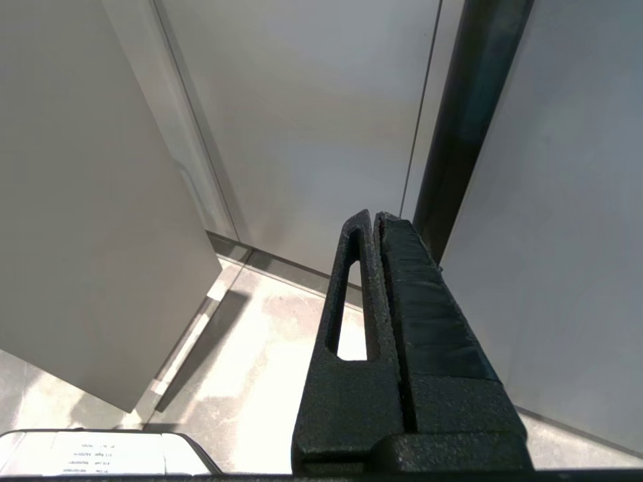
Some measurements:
Input: Estimate the distance between the camera and the spot at <257, 241>. Round it. Tell me briefly.
Output: 0.82 m.
Input: is the spot at <239, 373> behind the spot at <267, 173> depth-wise
Answer yes or no.
Output: yes
Input: Given the spot at <241, 245> and the spot at <623, 389>, return the one closer to the camera. Tell me briefly.
Output: The spot at <623, 389>.
Input: What depth does the camera see the spot at <104, 314> at? Round it. Tell me briefly.
Output: Roughly 0.57 m.
Input: please estimate depth for the spot at <515, 84>
Round it. Answer in a sentence.
Output: It's roughly 0.29 m from the lens.
